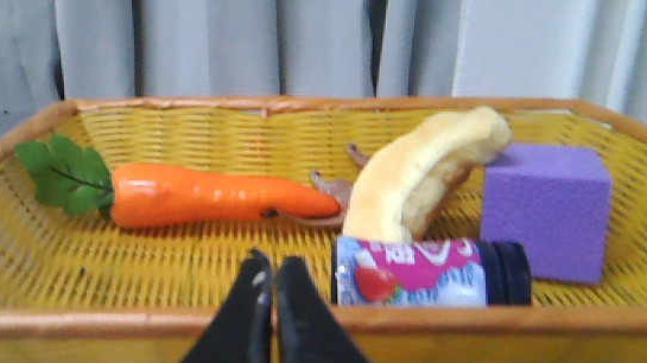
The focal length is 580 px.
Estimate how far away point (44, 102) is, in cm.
63.5
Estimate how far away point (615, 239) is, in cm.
35.1
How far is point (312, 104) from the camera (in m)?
0.44
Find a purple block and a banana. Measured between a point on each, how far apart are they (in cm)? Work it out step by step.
Purple block: pixel (549, 208), depth ≈ 30.6 cm
Banana: pixel (423, 176), depth ≈ 32.1 cm
Gap across the image ≈ 6.3 cm
Depth gap = 32.1 − 30.6 = 1.5 cm
Total distance = √(gap across the image² + depth gap²) = √(6.3² + 1.5²) = 6.5 cm
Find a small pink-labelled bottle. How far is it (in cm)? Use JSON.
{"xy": [427, 274], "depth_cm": 24.0}
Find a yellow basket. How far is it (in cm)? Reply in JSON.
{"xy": [65, 324], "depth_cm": 17.5}
